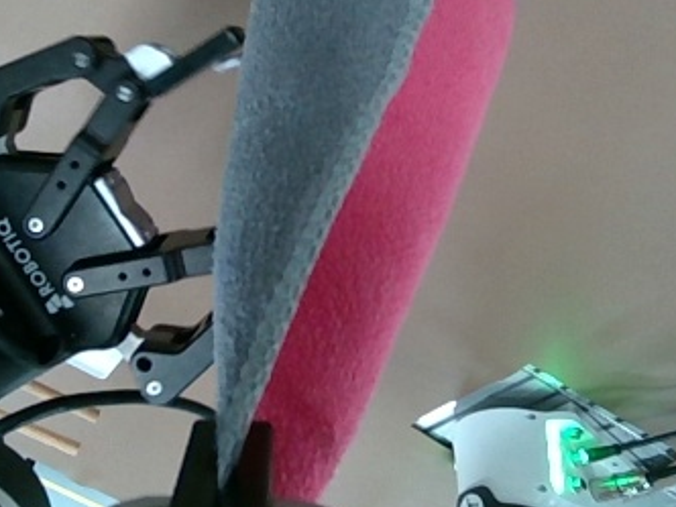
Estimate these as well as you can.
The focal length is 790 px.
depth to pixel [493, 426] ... 0.874 metres
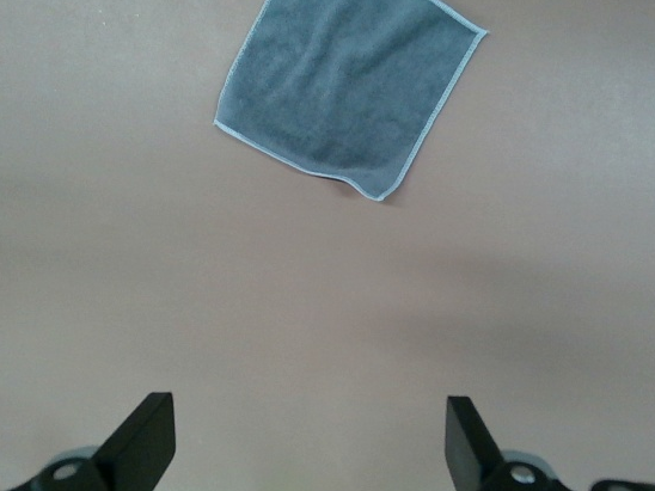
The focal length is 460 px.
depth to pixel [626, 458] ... 0.612 metres
